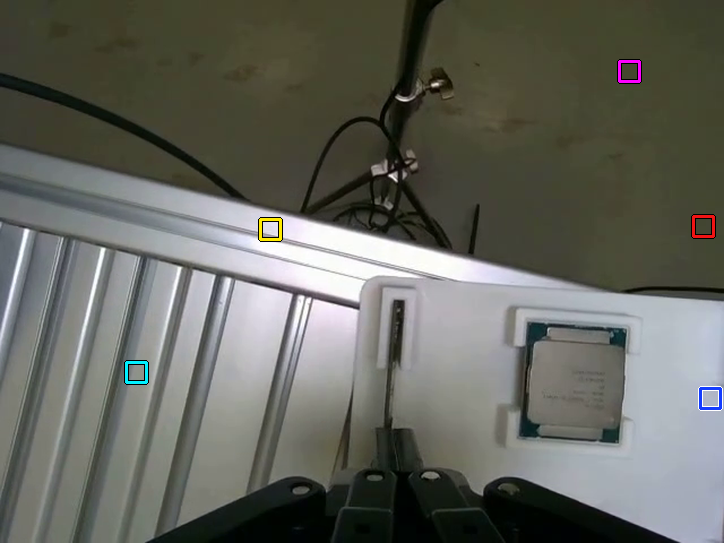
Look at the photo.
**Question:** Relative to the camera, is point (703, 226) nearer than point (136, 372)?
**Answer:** No.

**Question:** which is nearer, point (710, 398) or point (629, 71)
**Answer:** point (710, 398)

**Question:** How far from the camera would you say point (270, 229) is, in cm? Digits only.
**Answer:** 22.1

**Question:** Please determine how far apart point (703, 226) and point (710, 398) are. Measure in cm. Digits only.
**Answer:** 110.8

